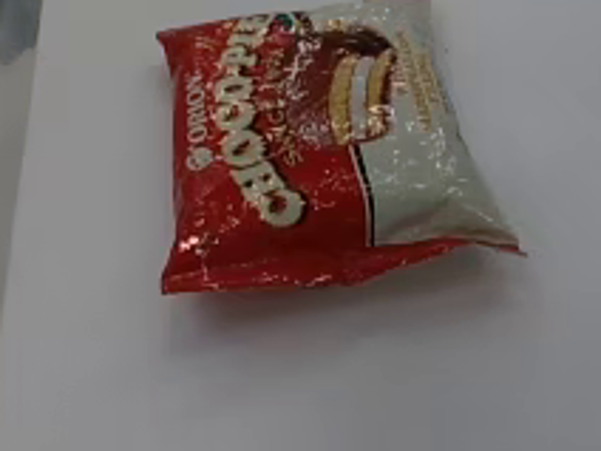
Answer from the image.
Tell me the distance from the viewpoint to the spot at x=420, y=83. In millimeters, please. 255 millimeters.
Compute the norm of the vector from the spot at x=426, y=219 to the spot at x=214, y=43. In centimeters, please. 9.5 centimeters.
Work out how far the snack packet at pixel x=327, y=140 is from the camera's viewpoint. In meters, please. 0.238 meters.
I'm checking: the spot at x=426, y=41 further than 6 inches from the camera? Yes.
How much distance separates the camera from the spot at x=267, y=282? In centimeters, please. 22.0 centimeters.
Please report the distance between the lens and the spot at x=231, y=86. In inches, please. 10.1 inches.
